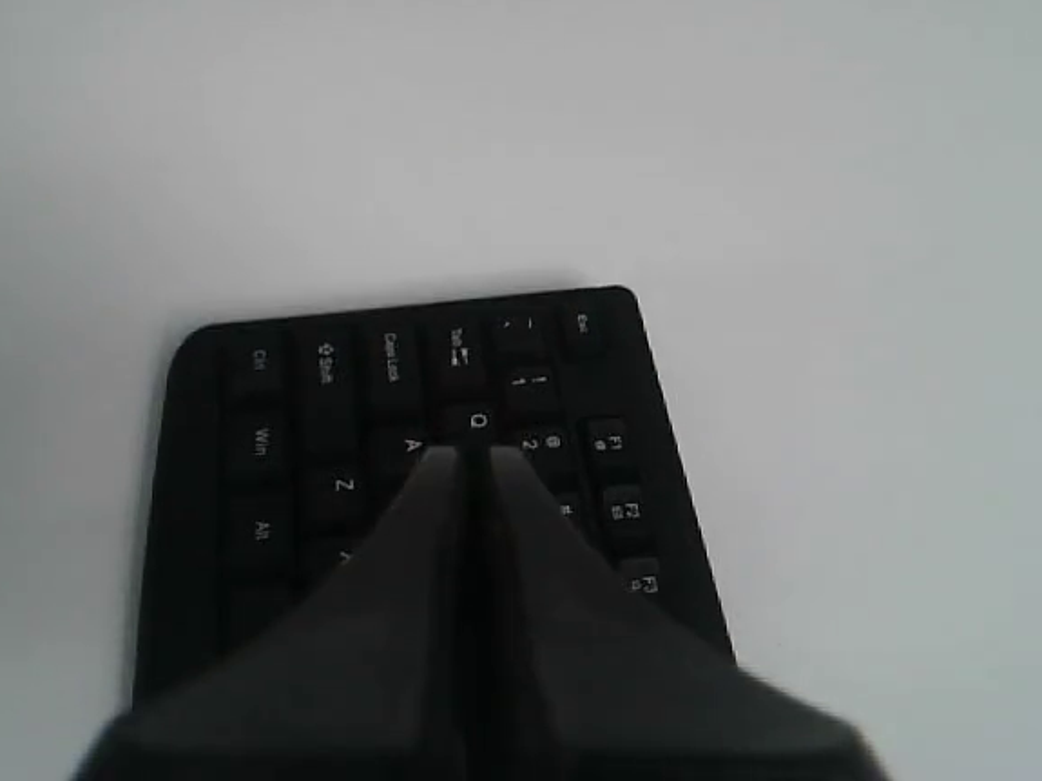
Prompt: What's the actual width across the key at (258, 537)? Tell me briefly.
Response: Roughly 1.7 cm.

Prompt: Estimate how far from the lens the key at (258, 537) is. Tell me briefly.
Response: Maybe 22.8 cm.

